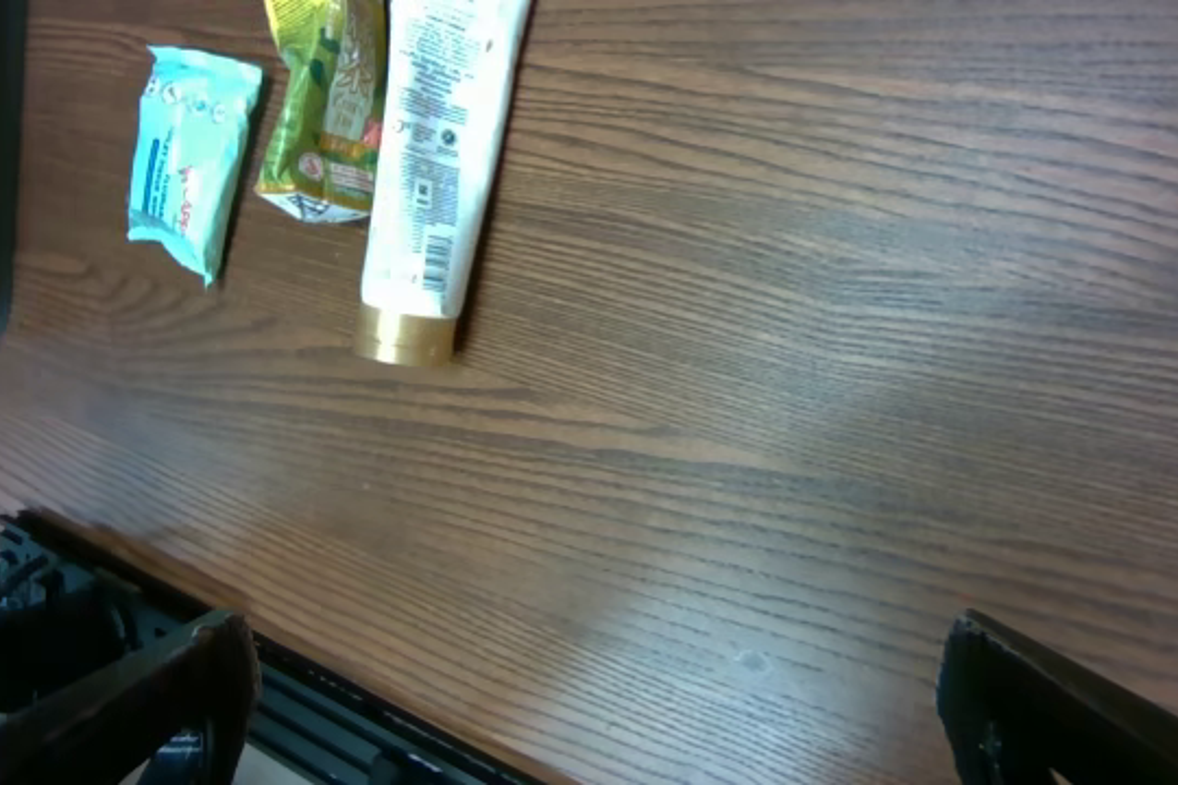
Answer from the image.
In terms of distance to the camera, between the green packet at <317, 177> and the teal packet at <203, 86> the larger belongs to the teal packet.
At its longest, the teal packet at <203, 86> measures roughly 11.7 centimetres.
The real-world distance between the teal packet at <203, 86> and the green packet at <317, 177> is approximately 12.9 centimetres.
